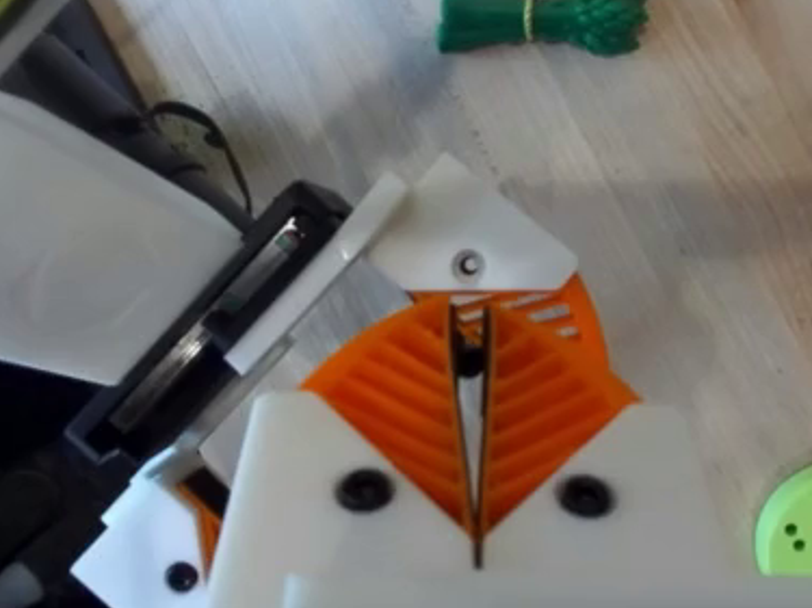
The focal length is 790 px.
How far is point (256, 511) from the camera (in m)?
0.116
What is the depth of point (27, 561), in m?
1.236
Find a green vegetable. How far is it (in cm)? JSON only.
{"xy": [546, 16], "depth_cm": 37.3}
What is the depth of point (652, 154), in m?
0.389
